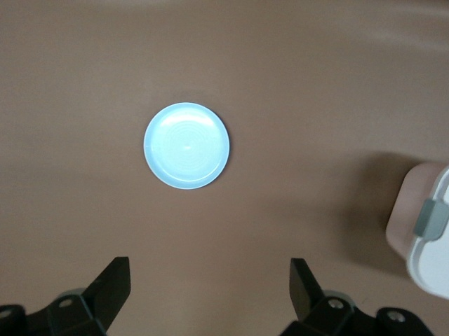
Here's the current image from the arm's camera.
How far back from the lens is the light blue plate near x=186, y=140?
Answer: About 59.1 cm.
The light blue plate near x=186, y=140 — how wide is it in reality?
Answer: About 18.4 cm.
